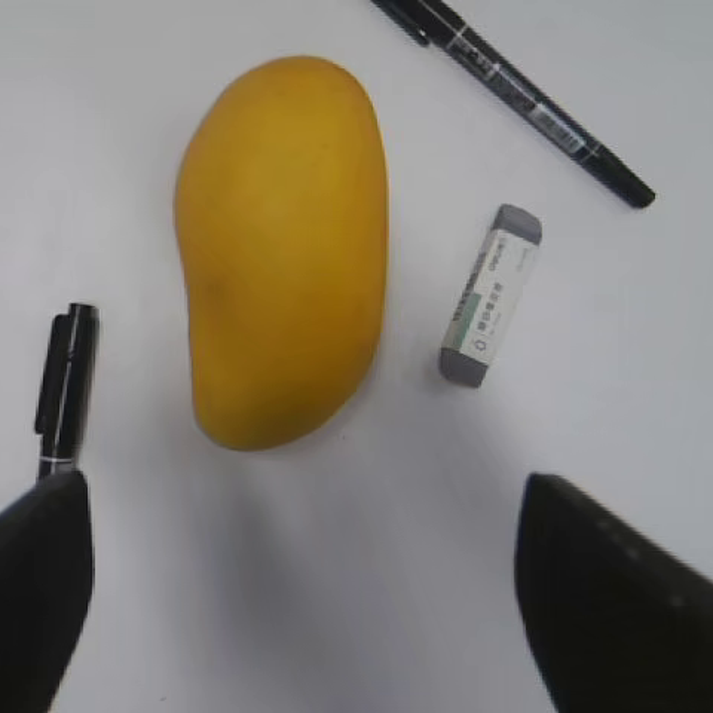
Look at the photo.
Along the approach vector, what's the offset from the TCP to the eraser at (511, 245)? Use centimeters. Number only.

13.8

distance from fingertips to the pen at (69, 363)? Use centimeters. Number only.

13.5

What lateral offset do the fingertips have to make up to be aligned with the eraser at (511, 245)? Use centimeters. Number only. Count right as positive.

7.2

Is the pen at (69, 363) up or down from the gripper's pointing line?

down

